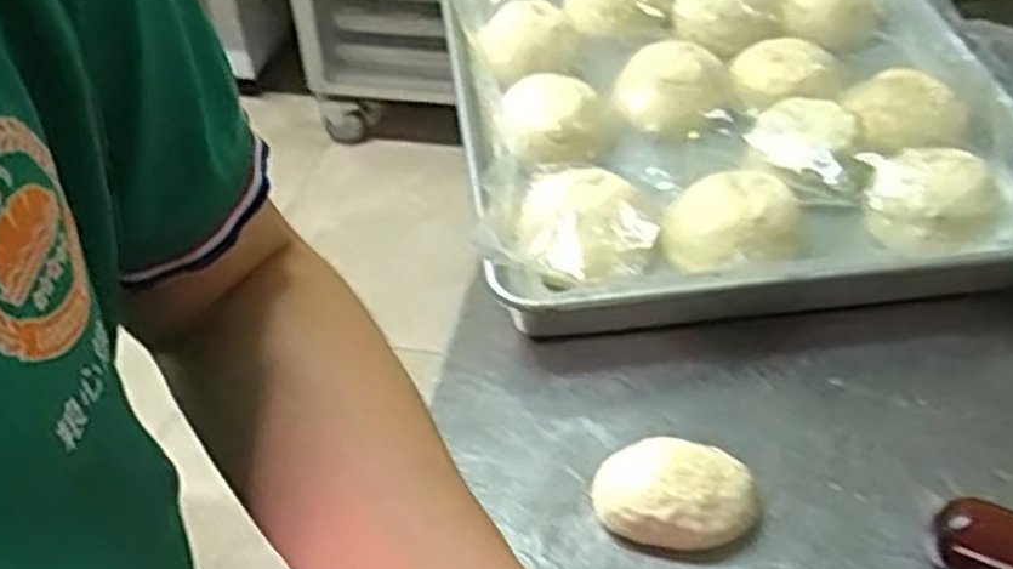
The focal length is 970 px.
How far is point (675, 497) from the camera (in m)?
0.498
